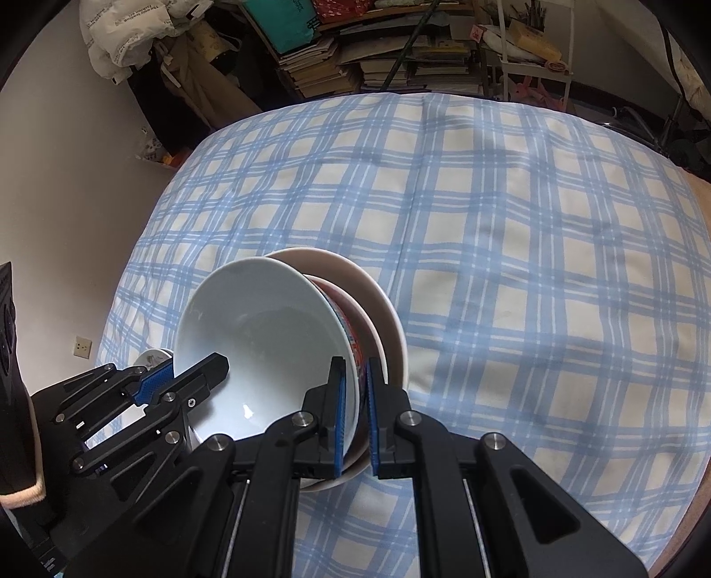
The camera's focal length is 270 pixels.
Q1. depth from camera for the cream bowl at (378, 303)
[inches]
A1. About 5.5 in from the camera.

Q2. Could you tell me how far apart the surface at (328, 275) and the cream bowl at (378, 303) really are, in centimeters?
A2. 3.2 cm

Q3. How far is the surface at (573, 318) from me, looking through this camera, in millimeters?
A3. Looks like 135 mm.

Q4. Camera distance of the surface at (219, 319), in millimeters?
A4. Roughly 146 mm.

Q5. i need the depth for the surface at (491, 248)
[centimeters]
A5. Looks like 16.8 cm.

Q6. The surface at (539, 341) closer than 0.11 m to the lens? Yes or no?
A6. No

